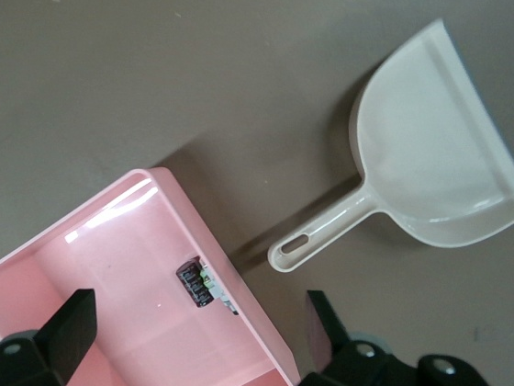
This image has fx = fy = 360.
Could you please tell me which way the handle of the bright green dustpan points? The dustpan is white, not green; its handle points lower left.
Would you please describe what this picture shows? A white dustpan lies on a plain grey-brown surface beside a pink container holding a small dark object, with black gripper parts visible at the bottom edge.
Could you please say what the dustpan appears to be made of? It appears to be made of smooth, hard plastic.
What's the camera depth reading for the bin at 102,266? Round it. 46 cm
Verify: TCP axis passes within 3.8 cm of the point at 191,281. no
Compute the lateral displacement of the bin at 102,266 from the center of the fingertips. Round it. 15 cm to the left
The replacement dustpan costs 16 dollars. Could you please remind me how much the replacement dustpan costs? 16 dollars.
